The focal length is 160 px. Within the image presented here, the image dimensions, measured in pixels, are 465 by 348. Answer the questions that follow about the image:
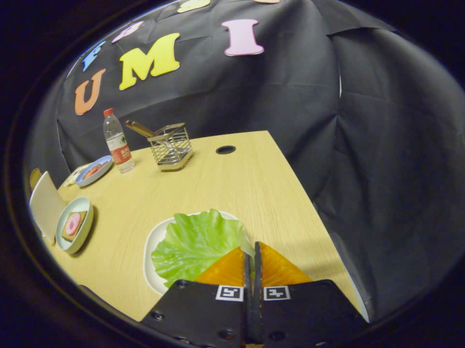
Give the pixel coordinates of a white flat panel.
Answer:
(44, 205)

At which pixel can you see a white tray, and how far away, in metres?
[149,248], 0.163 metres

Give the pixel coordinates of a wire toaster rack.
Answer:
[169,146]

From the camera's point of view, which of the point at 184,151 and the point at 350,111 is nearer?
the point at 184,151

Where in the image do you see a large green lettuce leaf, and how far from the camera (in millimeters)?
(198, 242), 154 millimeters

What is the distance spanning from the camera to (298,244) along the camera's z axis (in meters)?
0.158

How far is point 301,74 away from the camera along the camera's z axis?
1.646ft

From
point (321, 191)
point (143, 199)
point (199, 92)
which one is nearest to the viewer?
point (143, 199)

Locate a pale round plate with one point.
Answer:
(86,227)

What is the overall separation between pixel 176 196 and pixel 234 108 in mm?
530

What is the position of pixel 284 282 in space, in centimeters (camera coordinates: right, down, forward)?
(2.9, 7.7, 6.9)

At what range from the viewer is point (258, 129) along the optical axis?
69.1 cm

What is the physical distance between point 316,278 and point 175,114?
78.1 centimetres

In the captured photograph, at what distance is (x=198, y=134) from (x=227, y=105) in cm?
19.8

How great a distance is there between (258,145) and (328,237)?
1.230ft

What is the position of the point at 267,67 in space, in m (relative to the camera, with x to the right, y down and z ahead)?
(0.128, -0.541, 0.513)

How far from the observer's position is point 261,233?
0.186 m

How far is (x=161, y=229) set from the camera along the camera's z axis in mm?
194

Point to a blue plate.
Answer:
(95, 170)

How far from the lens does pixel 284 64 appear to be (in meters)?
0.490

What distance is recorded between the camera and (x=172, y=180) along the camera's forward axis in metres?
0.348

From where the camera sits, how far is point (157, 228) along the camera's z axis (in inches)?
7.60

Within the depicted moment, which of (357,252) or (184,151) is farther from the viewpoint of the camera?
(357,252)
